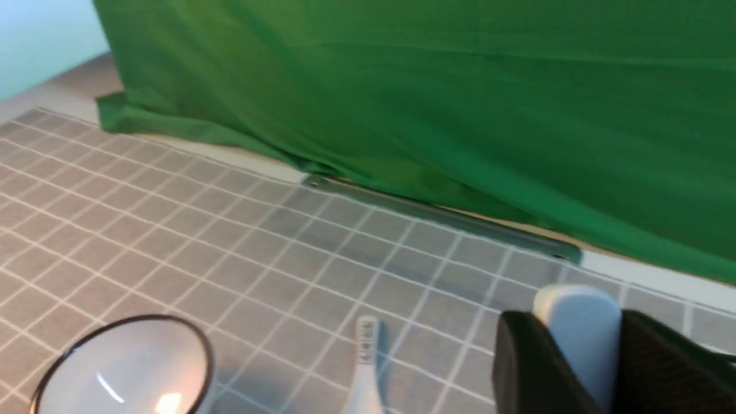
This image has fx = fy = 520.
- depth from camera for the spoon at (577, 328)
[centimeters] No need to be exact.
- I'd say 11 cm.
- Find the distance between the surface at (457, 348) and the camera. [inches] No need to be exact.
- About 16 in.
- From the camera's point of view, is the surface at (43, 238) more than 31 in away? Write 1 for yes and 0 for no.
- 0
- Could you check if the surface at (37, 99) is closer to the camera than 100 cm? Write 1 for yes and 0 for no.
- 1
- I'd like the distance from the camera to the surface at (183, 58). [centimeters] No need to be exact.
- The camera is 61 cm from the surface at (183, 58).
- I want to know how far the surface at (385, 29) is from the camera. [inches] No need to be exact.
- Looks like 18 in.
